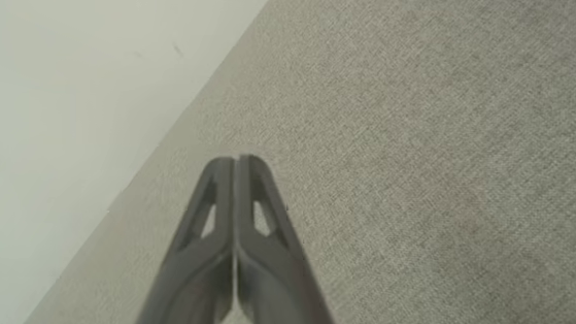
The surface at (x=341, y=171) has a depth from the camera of 25.8cm.
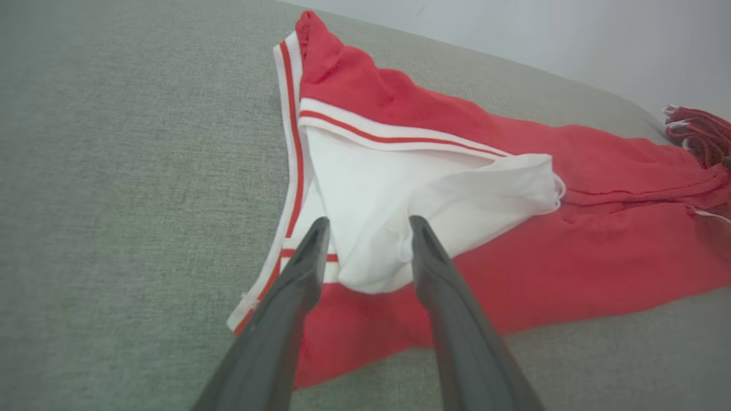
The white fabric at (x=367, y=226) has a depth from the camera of 13.3cm.
